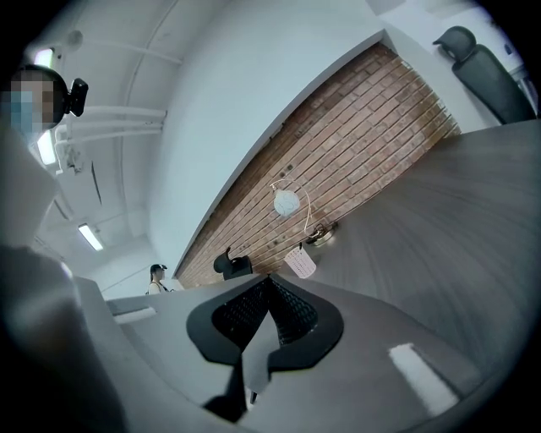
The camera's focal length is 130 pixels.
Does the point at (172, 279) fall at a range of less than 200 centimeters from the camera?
No
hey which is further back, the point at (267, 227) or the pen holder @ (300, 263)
The point at (267, 227)
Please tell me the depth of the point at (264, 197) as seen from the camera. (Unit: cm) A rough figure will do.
93 centimeters
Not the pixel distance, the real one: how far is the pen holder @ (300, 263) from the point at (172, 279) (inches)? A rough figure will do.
163 inches
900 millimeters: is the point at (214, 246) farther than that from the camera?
Yes
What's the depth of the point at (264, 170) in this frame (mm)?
865 millimeters
